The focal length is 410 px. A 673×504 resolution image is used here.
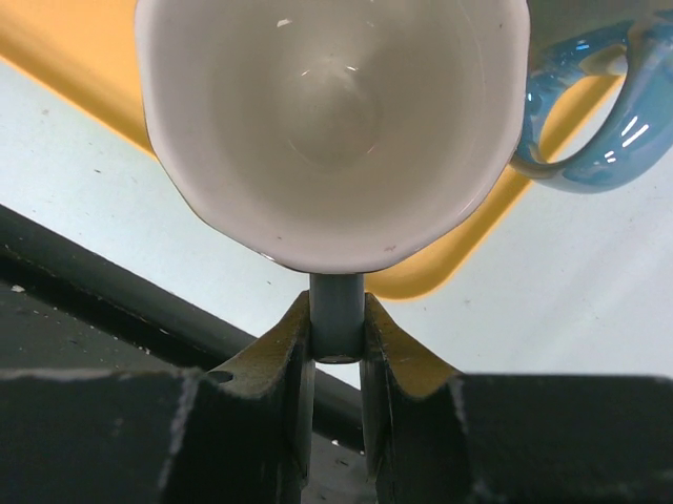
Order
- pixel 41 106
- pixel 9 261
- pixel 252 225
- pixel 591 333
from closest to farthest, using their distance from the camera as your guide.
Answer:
pixel 252 225
pixel 41 106
pixel 9 261
pixel 591 333

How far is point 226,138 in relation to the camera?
0.095 metres

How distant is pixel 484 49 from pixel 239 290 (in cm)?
18.2

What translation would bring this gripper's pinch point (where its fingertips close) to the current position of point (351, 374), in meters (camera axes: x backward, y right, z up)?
(-0.106, 0.008, -0.057)

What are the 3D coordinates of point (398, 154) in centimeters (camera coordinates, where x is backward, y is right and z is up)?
(-10.0, 1.4, 2.4)

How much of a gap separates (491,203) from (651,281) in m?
0.112

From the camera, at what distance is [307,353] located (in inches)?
3.94

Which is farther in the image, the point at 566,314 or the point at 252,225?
the point at 566,314

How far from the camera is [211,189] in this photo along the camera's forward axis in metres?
0.090

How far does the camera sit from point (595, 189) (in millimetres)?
122

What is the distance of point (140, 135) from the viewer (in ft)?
0.637

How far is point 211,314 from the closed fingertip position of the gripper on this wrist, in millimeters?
118

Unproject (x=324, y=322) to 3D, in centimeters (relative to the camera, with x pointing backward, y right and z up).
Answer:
(-11.2, -0.5, -1.8)

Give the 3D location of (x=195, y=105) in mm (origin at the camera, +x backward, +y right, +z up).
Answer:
(-90, -32, 33)

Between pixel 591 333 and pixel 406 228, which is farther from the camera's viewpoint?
pixel 591 333

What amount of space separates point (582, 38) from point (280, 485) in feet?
0.486

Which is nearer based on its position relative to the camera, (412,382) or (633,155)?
(412,382)

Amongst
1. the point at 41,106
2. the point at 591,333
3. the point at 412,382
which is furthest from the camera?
the point at 591,333

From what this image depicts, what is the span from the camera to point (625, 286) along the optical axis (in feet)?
0.770

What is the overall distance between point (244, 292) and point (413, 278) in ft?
0.312

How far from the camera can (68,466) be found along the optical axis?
0.030 m

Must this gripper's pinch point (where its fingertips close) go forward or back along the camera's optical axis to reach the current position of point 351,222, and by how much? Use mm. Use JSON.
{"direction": "back", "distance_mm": 53}

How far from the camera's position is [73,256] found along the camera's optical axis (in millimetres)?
226

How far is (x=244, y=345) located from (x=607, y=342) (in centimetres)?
22.1

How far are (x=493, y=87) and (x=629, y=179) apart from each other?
0.193 feet

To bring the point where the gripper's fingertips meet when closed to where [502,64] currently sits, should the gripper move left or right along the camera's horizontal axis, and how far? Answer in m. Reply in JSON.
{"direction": "right", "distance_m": 0.034}

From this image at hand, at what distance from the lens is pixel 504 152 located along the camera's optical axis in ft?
0.288
